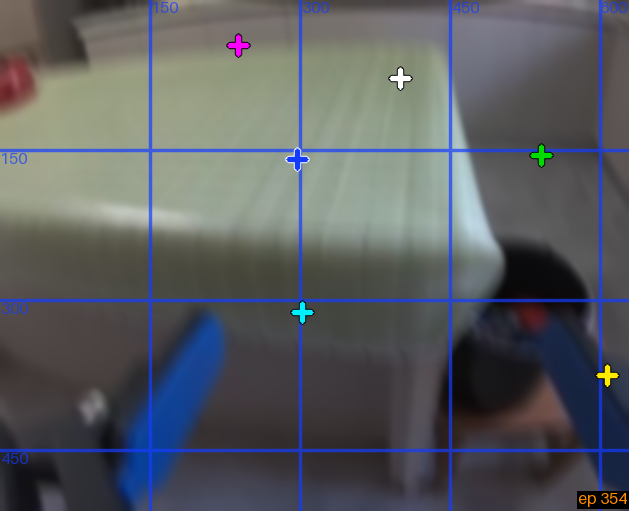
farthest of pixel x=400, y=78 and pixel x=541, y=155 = pixel x=541, y=155
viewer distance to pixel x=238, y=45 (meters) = 1.982
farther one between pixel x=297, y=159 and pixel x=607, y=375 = pixel x=297, y=159
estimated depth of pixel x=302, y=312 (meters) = 0.477
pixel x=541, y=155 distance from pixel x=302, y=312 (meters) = 2.015
